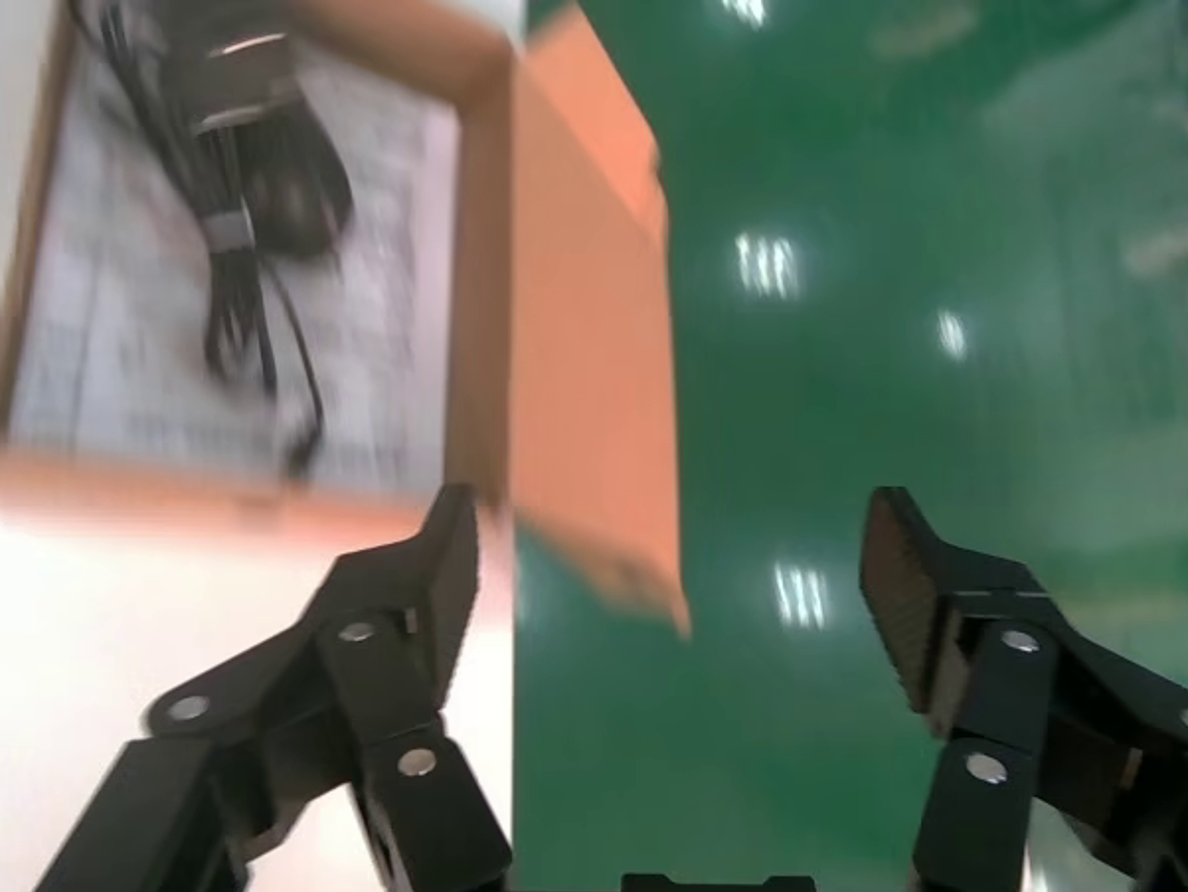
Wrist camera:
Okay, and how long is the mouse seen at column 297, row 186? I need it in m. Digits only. 0.063
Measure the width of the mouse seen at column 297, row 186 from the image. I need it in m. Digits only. 0.045
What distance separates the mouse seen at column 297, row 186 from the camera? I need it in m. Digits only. 0.369
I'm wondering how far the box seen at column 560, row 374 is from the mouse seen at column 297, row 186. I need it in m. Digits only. 0.140
